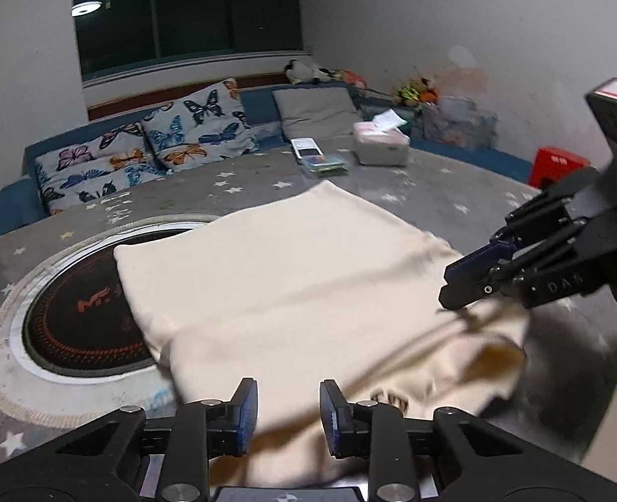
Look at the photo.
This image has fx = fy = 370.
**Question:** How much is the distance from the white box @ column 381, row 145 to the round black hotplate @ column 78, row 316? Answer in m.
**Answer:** Straight line: 0.513 meters.

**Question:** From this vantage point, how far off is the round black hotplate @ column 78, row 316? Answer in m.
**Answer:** 0.283 meters from the camera.

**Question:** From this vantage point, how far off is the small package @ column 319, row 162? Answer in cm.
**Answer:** Its depth is about 57.9 centimeters.

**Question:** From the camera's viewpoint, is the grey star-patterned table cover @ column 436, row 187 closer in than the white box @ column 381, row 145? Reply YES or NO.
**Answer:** YES

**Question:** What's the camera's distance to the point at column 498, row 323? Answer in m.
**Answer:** Approximately 0.233 meters.

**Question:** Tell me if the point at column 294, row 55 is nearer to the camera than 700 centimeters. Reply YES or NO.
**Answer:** YES

